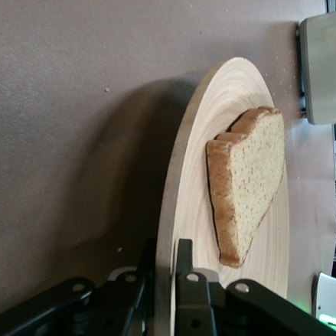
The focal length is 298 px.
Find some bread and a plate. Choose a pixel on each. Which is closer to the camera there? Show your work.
Bread: at (247, 179), depth ≈ 24.1 cm
Plate: at (193, 168), depth ≈ 19.6 cm
Comparison: 19.6 < 24.1
Answer: plate
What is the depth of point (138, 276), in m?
0.120
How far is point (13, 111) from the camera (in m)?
0.129
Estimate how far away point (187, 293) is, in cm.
10.6
